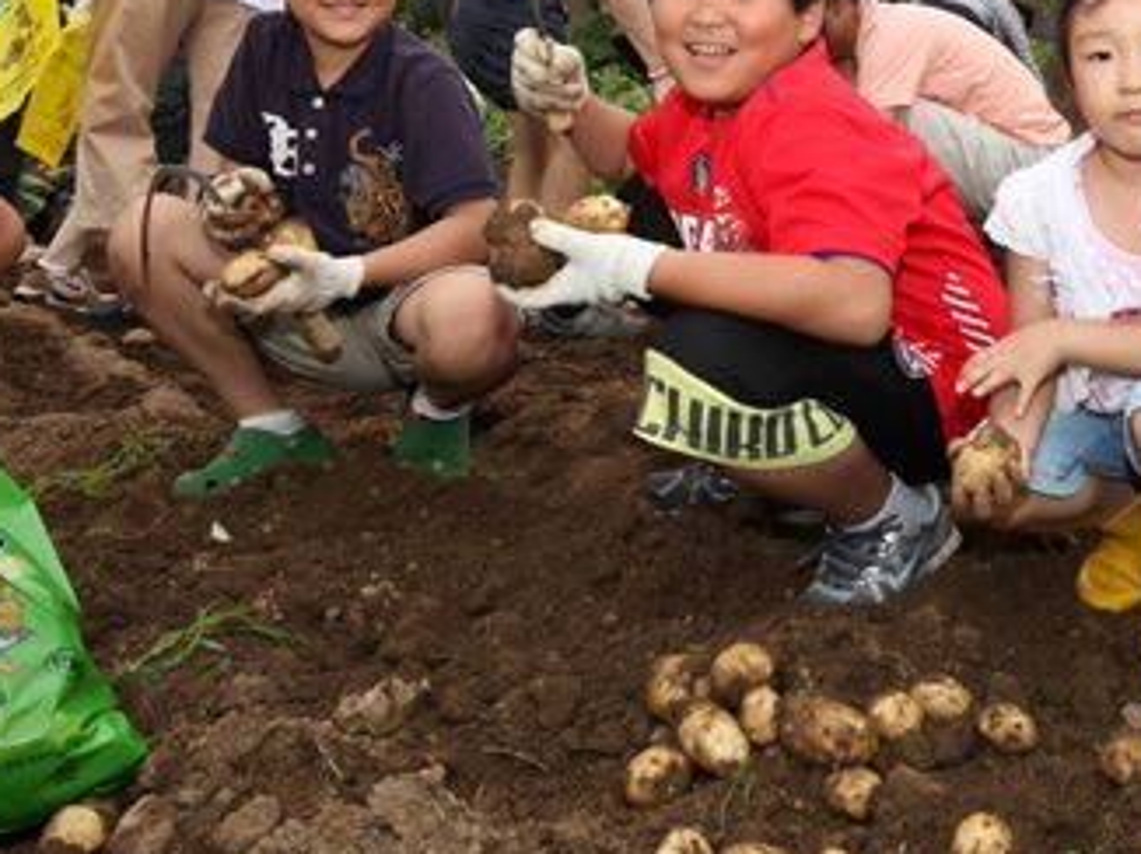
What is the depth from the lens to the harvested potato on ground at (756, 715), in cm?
206.4
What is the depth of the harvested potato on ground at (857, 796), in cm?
195.0
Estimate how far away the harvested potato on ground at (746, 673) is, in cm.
211.7
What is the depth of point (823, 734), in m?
2.012
